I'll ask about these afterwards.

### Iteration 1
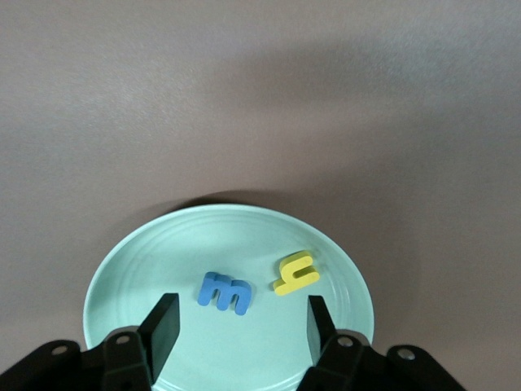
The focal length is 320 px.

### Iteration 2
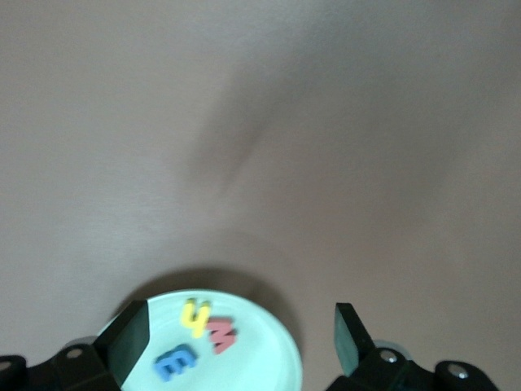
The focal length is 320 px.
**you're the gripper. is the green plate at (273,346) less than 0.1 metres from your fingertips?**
no

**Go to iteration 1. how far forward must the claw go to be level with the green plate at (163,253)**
In the gripper's forward direction, the gap from the tips to the green plate at (163,253) measures 0.057 metres.

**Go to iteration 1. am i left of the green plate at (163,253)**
no

